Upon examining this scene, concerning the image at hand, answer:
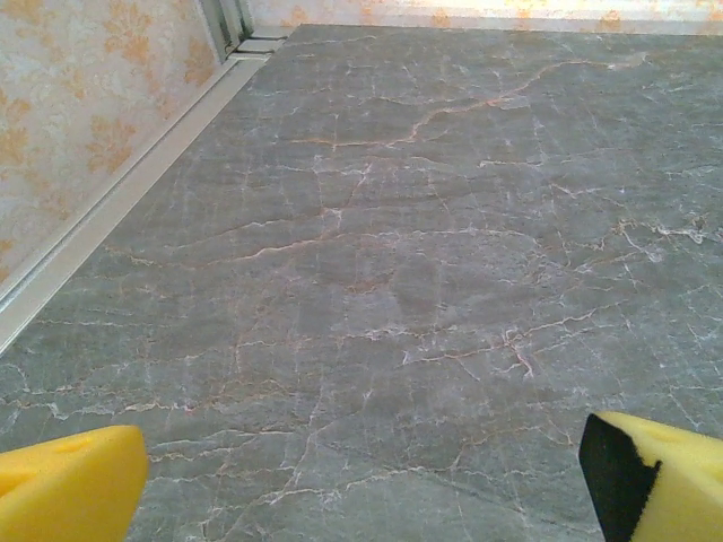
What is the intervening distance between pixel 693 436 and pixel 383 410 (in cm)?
11.0

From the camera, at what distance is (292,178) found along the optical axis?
0.894ft

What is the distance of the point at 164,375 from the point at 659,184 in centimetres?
26.4

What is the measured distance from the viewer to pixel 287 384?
18.3 centimetres

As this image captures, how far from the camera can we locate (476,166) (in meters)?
0.260

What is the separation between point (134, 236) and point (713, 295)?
0.290 metres

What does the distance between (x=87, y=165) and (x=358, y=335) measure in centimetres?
28.6

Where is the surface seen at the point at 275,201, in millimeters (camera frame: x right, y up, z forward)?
(-47, 41, 261)

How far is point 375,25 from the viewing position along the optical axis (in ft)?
1.333

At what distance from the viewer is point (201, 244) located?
244 mm

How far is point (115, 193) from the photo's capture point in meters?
0.295

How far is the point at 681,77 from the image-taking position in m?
0.296

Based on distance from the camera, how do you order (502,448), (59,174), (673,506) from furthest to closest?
1. (59,174)
2. (502,448)
3. (673,506)

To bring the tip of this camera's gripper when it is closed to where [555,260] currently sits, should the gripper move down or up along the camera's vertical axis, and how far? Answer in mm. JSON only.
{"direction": "up", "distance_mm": 40}

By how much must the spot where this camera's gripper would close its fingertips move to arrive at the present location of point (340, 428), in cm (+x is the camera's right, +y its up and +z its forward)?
(-0.7, -2.5, 7.6)

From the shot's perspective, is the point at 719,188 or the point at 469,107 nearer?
the point at 719,188

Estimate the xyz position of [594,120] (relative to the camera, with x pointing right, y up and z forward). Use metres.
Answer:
(0.150, 0.095, 0.276)

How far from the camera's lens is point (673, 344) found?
17.5 cm

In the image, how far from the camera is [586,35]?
34.9 cm

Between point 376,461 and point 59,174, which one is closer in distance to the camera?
point 376,461

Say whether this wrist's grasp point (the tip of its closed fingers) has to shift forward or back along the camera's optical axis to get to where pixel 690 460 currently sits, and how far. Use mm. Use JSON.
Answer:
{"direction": "back", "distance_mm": 25}

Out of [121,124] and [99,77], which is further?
[121,124]

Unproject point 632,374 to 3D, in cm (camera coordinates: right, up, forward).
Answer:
(10.6, -3.9, 17.0)

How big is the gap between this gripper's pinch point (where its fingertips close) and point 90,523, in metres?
0.051

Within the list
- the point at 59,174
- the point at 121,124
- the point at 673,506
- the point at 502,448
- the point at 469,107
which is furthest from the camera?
the point at 121,124

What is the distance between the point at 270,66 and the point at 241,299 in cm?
24.8

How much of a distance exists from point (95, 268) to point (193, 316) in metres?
0.075
